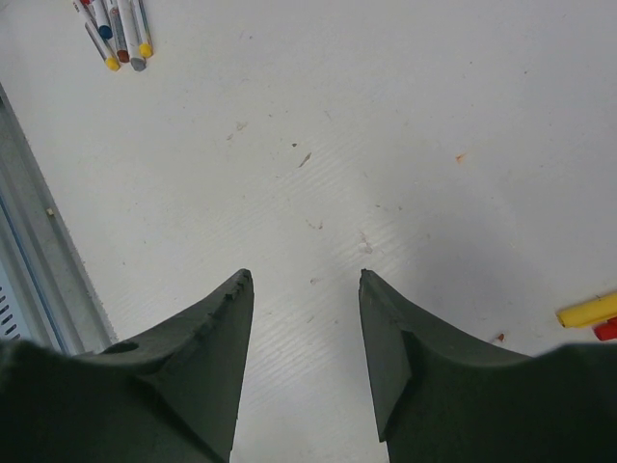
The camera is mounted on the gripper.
Prompt: Estimate the true distance between the point at (352, 445) and the point at (354, 201). Report lengths in centimeters. No need to be exact. Tell me briefly.
Response: 18 cm

Prompt: whether the point at (462, 123) is farther from the viewer than the point at (170, 171)
Reply YES or NO.
Response: NO

Prompt: How far is the point at (161, 179) from me, looking through this camera (centimeters)? No need to be exact. Tell me briefly.
Response: Around 34 cm.

Prompt: Give me the depth of the point at (348, 44). Report lengths in centimeters. No need to be exact. Tell me briefly.
Response: Close to 31 cm.

Prompt: is the camera less than 65 cm away from the point at (352, 445)
Reply YES or NO.
Response: YES

